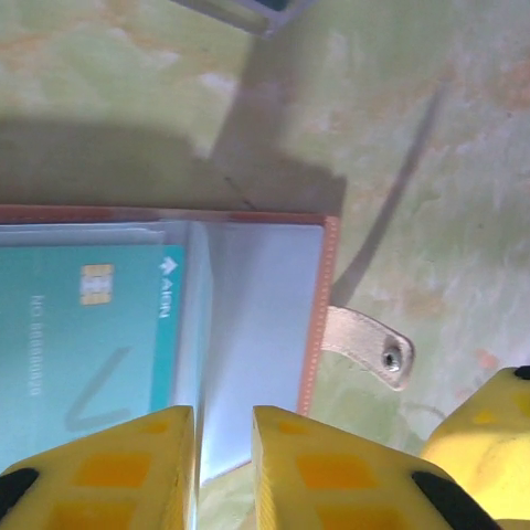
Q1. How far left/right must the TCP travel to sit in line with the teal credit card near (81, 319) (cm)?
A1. left by 3.7

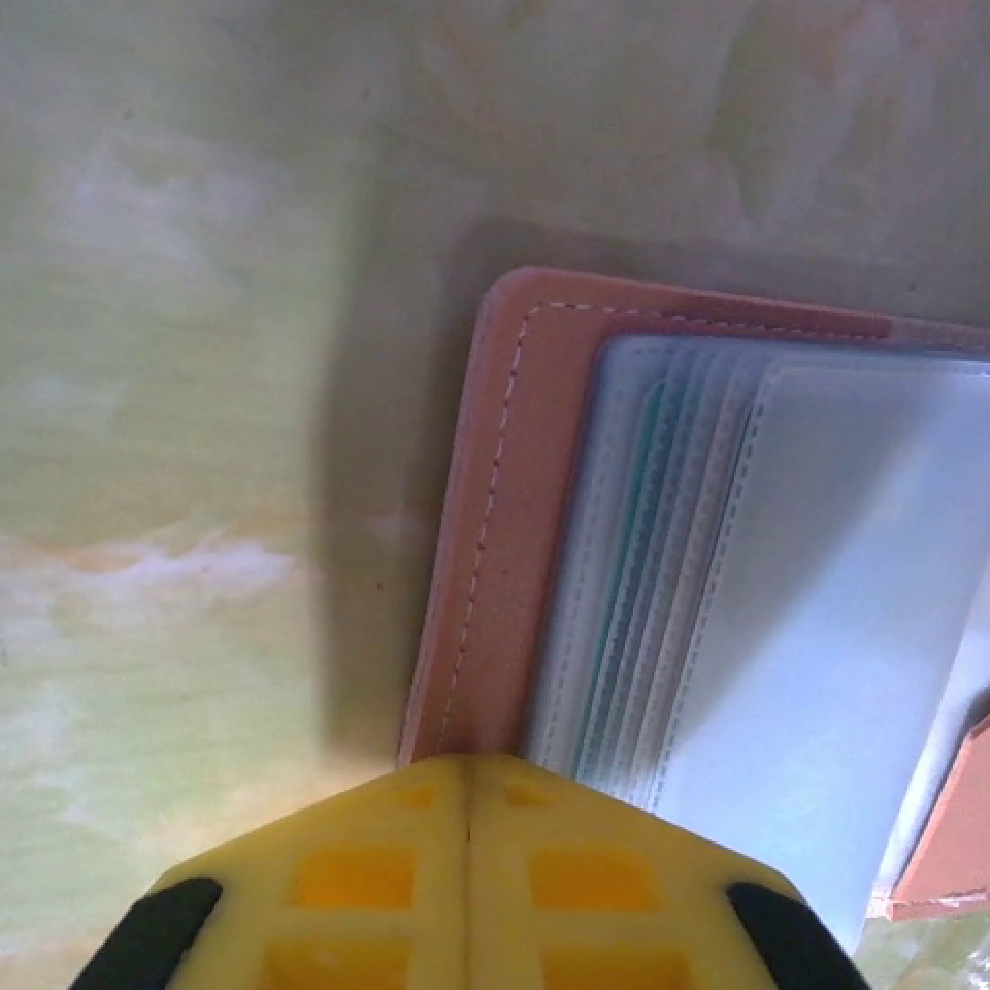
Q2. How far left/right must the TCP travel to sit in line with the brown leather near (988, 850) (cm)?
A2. right by 9.6

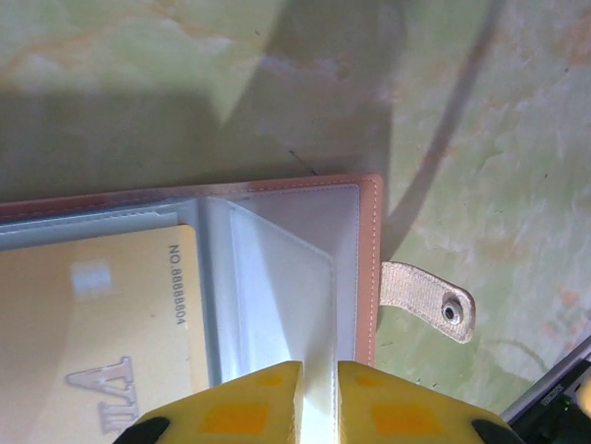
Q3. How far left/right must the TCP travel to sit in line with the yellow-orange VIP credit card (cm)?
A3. left by 5.7

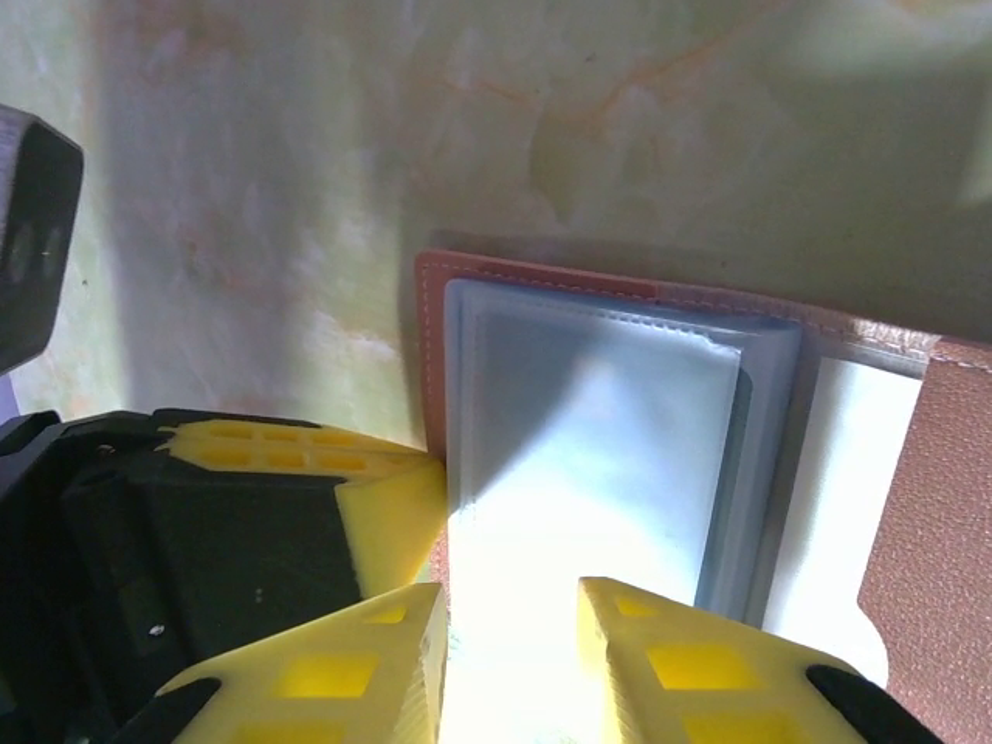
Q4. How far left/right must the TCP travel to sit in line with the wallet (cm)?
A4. right by 5.2

